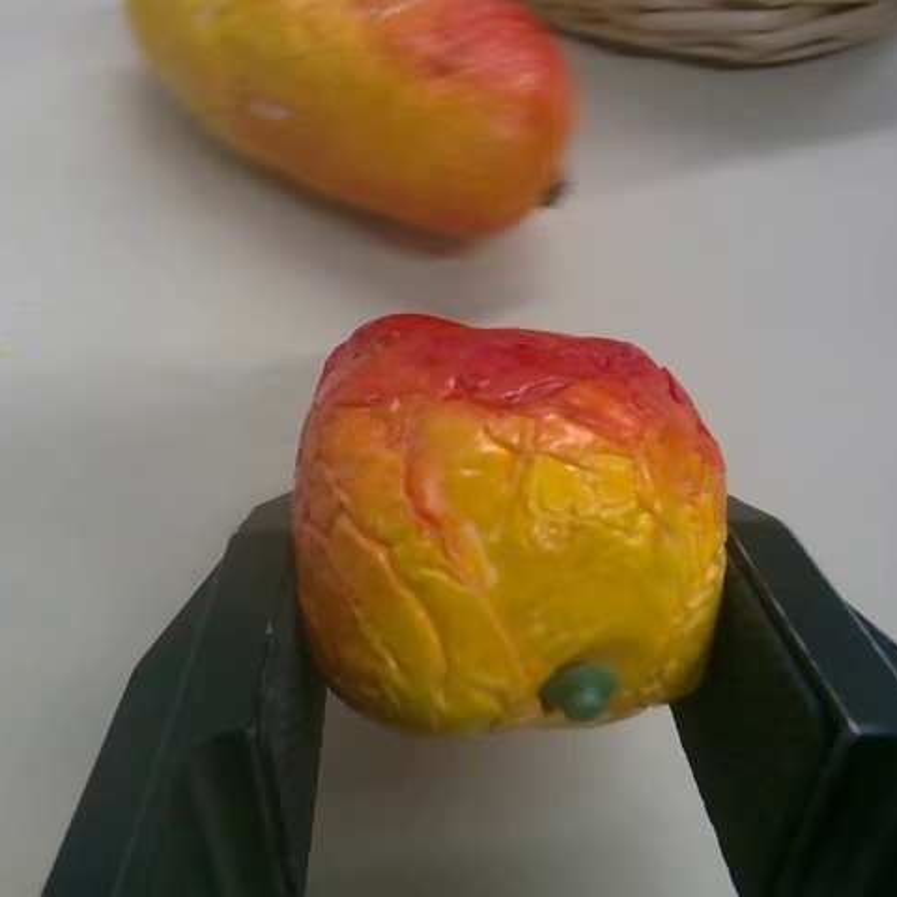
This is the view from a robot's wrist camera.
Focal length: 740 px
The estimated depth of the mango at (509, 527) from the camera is 6.4 centimetres.
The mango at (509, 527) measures 4.1 centimetres across.
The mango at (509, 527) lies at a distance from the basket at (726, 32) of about 19.6 centimetres.
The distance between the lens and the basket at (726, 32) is 19.7 centimetres.
